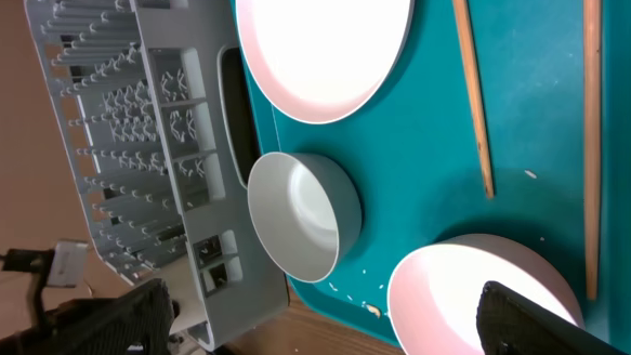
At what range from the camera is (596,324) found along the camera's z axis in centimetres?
20.1

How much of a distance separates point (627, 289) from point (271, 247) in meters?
0.269

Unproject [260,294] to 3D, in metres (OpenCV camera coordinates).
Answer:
(-0.064, 0.136, 0.411)

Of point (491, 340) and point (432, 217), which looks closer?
point (491, 340)

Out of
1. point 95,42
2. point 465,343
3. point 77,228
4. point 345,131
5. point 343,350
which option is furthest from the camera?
point 77,228

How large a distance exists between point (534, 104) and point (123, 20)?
1.485 ft

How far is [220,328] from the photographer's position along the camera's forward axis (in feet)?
1.246

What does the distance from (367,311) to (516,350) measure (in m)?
0.276

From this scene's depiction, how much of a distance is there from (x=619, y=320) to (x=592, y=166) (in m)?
0.088

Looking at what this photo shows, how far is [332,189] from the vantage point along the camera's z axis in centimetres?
28.5

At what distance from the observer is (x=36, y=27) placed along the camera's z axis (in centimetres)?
62.5

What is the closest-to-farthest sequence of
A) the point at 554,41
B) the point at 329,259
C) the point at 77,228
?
the point at 554,41
the point at 329,259
the point at 77,228

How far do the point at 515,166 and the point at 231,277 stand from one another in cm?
30.3

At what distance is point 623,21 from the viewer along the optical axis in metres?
0.158

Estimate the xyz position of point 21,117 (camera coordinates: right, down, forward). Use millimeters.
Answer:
(-629, -129, 756)

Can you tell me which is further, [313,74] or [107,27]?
[107,27]

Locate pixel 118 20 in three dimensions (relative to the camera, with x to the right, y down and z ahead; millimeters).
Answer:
(-239, -191, 424)

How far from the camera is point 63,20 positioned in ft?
2.076

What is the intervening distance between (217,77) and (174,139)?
0.075 metres

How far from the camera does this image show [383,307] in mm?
323

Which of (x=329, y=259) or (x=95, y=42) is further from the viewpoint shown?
(x=95, y=42)

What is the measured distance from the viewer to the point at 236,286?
0.388 metres

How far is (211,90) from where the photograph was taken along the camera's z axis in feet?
1.154
